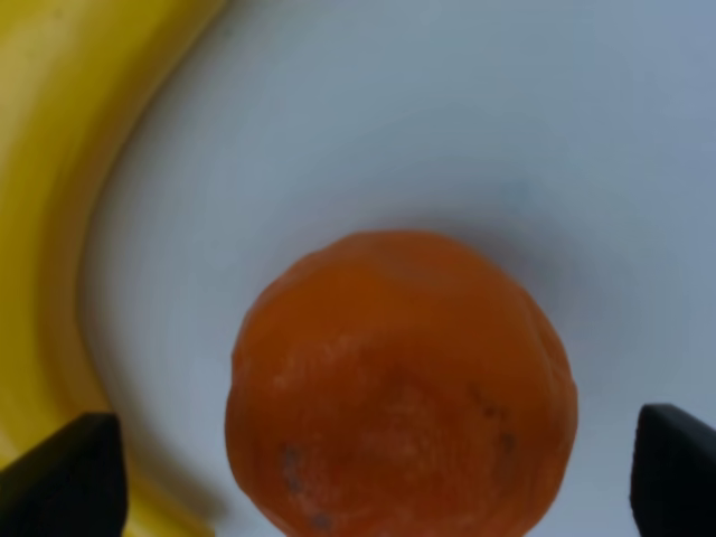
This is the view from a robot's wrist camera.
1. What's the range from the camera to the spot at column 91, row 493?
1: 15.8 cm 2: 10.7 cm 3: 7.2 cm 4: 4.9 cm
2
2. From where the camera stands, is the spot at column 229, row 167 or the spot at column 412, row 426 closer?
1: the spot at column 412, row 426 2: the spot at column 229, row 167
1
3. Looking at this photo, what's the depth of the spot at column 141, row 241?
1: 61.8 cm 2: 32.5 cm 3: 17.0 cm
3
4. Which sits in front relative to the camera, the spot at column 279, row 194 or the spot at column 348, row 304?
1: the spot at column 279, row 194 2: the spot at column 348, row 304
2
5. What's the camera's distance to the spot at column 426, row 516?
1: 12.5 cm 2: 5.8 cm
1
